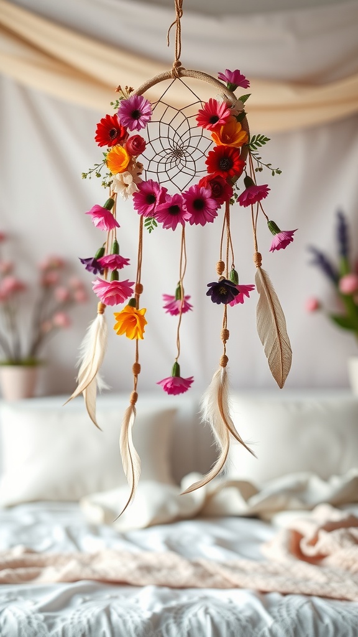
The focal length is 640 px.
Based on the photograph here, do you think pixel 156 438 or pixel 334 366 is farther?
pixel 334 366

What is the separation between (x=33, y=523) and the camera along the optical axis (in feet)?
6.84

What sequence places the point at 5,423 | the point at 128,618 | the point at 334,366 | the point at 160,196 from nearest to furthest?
the point at 160,196, the point at 128,618, the point at 5,423, the point at 334,366

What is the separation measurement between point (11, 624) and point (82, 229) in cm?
173

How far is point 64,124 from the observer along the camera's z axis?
2.72 metres

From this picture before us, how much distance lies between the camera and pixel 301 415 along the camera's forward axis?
7.95 feet

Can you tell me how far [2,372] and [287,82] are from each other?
5.46 feet

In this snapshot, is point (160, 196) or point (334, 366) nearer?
point (160, 196)

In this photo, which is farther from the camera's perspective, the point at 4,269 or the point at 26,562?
the point at 4,269

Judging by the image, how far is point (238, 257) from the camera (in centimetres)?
275

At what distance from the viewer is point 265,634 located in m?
1.40

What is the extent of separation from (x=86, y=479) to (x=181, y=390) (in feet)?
4.44

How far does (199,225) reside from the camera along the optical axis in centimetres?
268

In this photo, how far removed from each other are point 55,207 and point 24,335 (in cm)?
56

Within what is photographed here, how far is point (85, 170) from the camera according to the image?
275cm

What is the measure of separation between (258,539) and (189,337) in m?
1.00

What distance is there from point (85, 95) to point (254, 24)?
0.77 m

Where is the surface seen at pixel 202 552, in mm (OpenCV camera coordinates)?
(69, 672, 1851)

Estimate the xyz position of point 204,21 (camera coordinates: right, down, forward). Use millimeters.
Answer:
(101, -1195, 2596)

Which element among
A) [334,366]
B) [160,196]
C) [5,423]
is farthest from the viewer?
[334,366]

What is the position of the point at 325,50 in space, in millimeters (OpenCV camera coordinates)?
(602, -1101, 2652)

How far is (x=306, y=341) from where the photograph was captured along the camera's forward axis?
2852 millimetres

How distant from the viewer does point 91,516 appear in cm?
213
